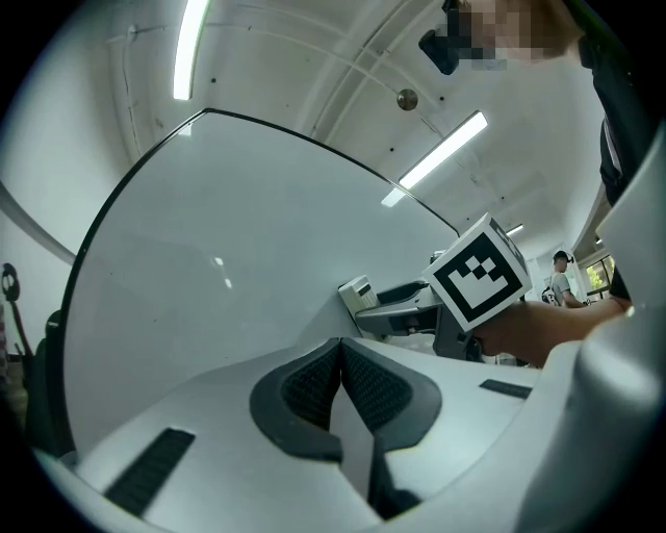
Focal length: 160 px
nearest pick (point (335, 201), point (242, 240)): point (242, 240)
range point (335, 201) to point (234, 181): 21.7 cm
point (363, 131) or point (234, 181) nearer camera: point (234, 181)
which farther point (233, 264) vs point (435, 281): point (233, 264)
